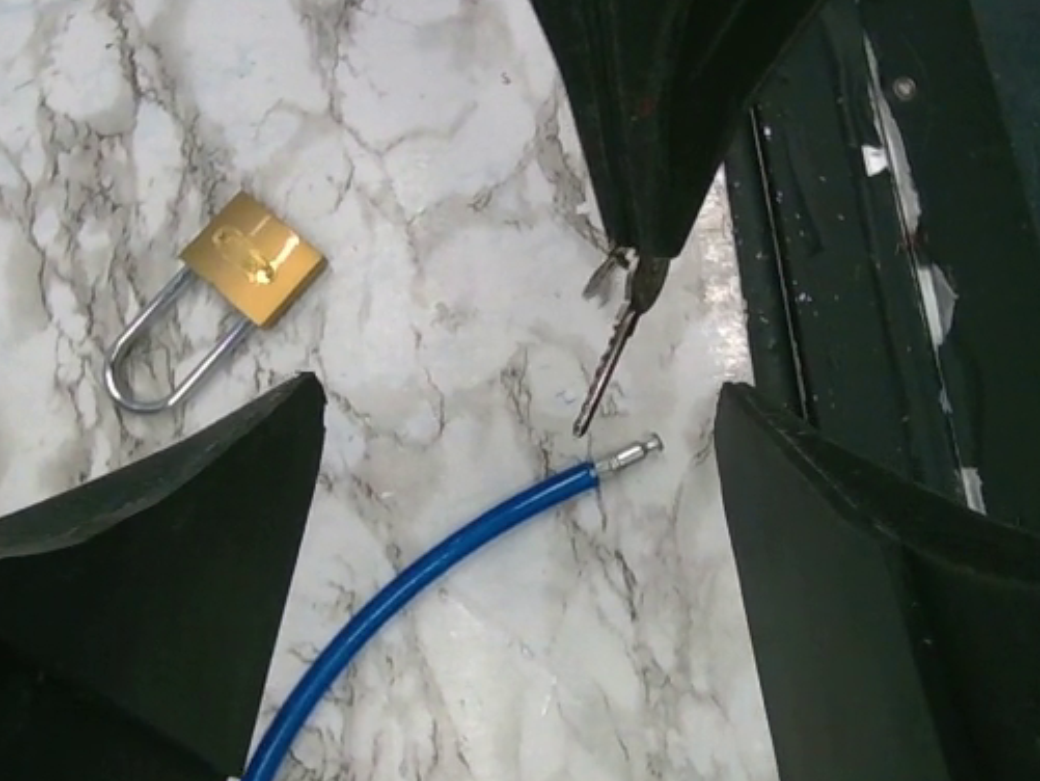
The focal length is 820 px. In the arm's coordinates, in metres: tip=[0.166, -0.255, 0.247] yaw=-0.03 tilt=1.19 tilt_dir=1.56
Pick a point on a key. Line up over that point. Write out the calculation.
Key: pixel (646, 277)
Where the gripper would land: (566, 500)
Offset right in the image ≈ 0.025 m
Offset up in the image ≈ 0.029 m
Image right, in the arm's axes = (cos(yaw), sin(yaw)) = (cos(-0.03), sin(-0.03)) = (1.000, -0.030)
Image up, in the arm's axes = (-sin(yaw), cos(yaw)) = (0.030, 1.000)
Move = offset right × image right + offset up × image up = 0.025 × (1.000, -0.030) + 0.029 × (0.030, 1.000) = (0.026, 0.028) m
New position = tip + move = (0.166, -0.255) + (0.026, 0.028) = (0.192, -0.227) m
Distance to move = √(0.026² + 0.028²) = 0.038 m
Lined up to begin with (within 0.02 m)? 0.038 ≥ 0.02, so no
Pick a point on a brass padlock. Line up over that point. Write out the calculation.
Brass padlock: pixel (245, 252)
Where the gripper would land: (566, 500)
Offset right in the image ≈ -0.152 m
Offset up in the image ≈ 0.116 m
Image right, in the arm's axes = (cos(yaw), sin(yaw)) = (cos(-0.03), sin(-0.03)) = (1.000, -0.030)
Image up, in the arm's axes = (-sin(yaw), cos(yaw)) = (0.030, 1.000)
Move = offset right × image right + offset up × image up = -0.152 × (1.000, -0.030) + 0.116 × (0.030, 1.000) = (-0.149, 0.121) m
New position = tip + move = (0.166, -0.255) + (-0.149, 0.121) = (0.017, -0.134) m
Distance to move = √((-0.149)² + 0.121²) = 0.192 m
Lined up to begin with (within 0.02 m)? 0.192 ≥ 0.02, so no
